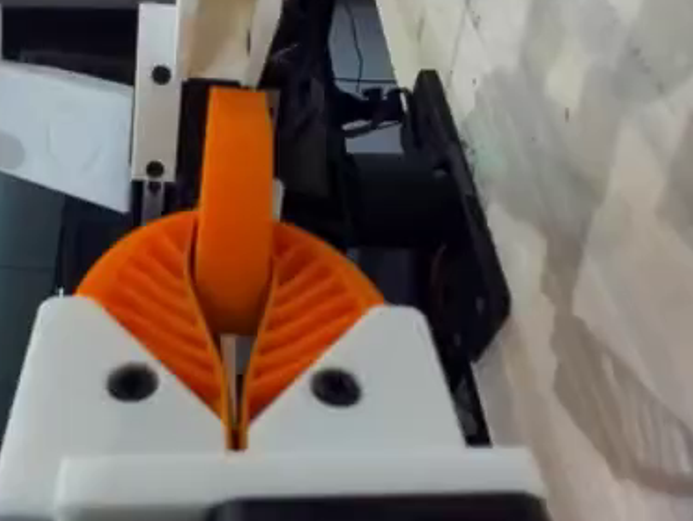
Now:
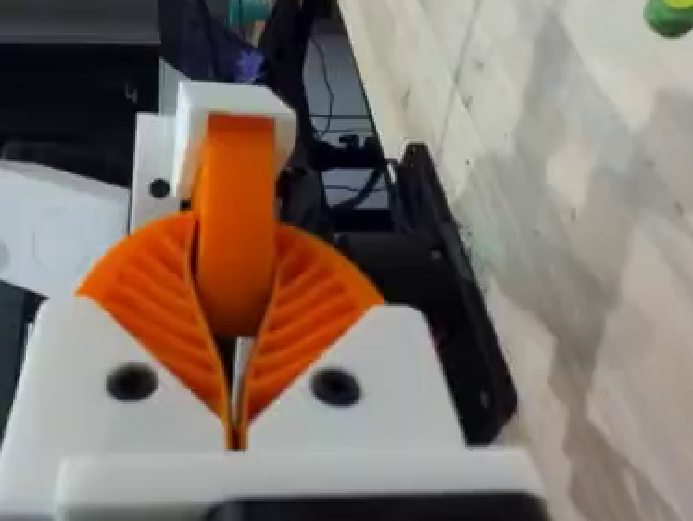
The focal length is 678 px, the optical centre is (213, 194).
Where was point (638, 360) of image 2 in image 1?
[620, 247]
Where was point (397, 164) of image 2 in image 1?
[409, 92]
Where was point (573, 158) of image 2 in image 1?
[570, 60]
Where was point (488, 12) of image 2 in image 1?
out of view
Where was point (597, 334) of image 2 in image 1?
[585, 229]
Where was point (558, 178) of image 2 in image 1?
[556, 84]
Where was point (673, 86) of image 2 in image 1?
out of view
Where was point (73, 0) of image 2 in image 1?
out of view
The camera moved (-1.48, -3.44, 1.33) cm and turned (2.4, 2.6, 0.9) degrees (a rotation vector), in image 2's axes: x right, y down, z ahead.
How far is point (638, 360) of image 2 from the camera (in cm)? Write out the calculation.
Same point in image 1: (620, 247)
Lens distortion: small
Without the rotation = (620, 247) rotated by (-2.4, -2.6, -0.9) degrees = (582, 268)
Disparity in y = 268 - 360 = -92 px
Pixels from centre = 268 - 194 = 74 px
Depth = (focal length * move down - pixels from centre * move ahead) / disparity = (678 * (-3.44) - 74 * 1.33) / (-92) = (-2332.32 - 98.42) / (-92) = -2430.74 / (-92) = 26.4 cm
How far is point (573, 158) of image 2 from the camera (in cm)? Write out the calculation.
Same point in image 1: (570, 60)
Lens distortion: small
Without the rotation = (570, 60) rotated by (-2.4, -2.6, -0.9) degrees = (527, 87)
Disparity in y = 87 - 158 = -71 px
Pixels from centre = 87 - 194 = -107 px
Depth = (focal length * move down - pixels from centre * move ahead) / disparity = (678 * (-3.44) - (-107) * 1.33) / (-71) = (-2332.32 - (-142.31)) / (-71) = -2190.01 / (-71) = 30.8 cm
